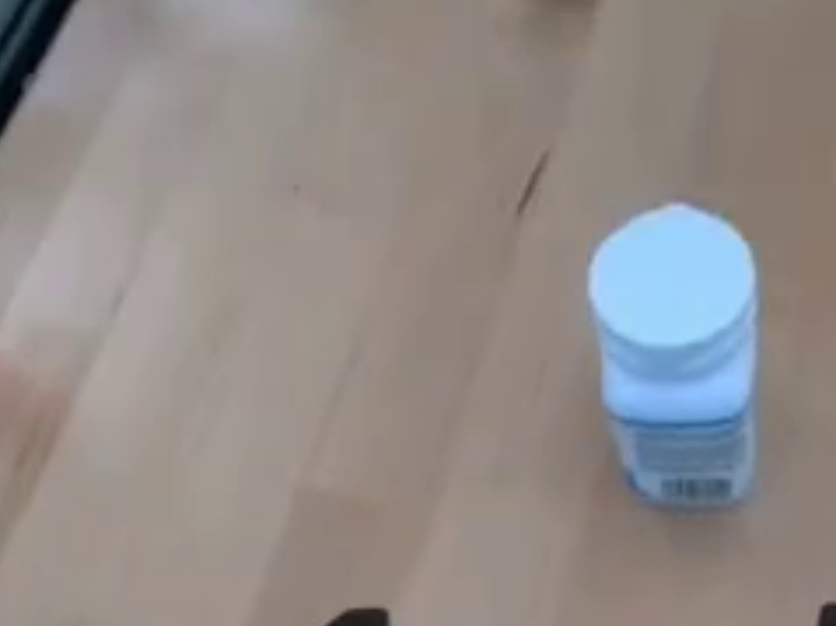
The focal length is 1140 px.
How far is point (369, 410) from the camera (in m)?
0.367
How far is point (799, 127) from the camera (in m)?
0.381
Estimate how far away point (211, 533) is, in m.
0.359
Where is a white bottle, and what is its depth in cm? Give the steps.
Pixel: (669, 271)
Edges: (603, 363), (753, 350)
Size in the image = sqrt((753 - 603)^2 + (363 - 350)^2) = 151 px
True size ≈ 3.6 cm
Distance from the camera = focal length * true size / size in the image = 1140 * 3.6 / 151 = 27.2 cm
